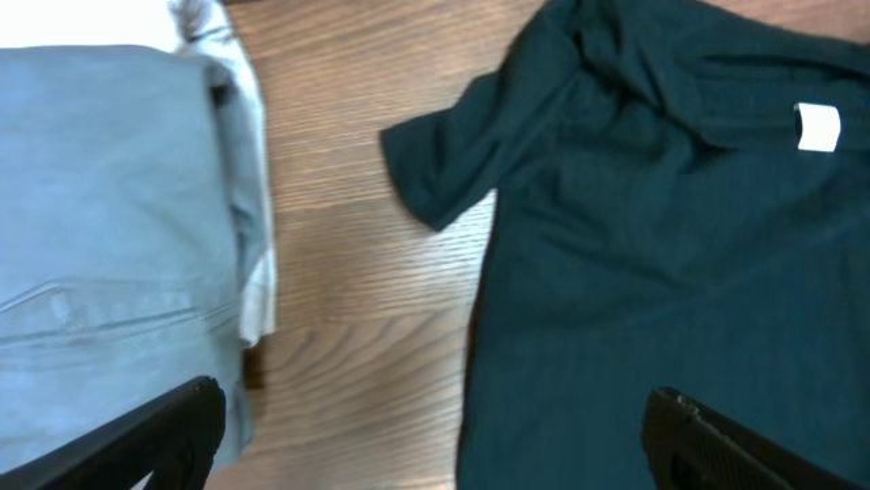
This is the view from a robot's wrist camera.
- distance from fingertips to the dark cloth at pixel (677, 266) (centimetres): 30.1
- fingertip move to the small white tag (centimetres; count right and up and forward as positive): [28.9, 1.5, 26.9]
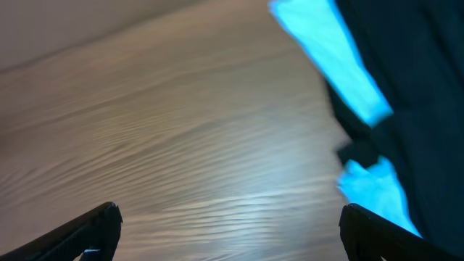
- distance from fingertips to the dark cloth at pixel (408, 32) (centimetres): 37.4
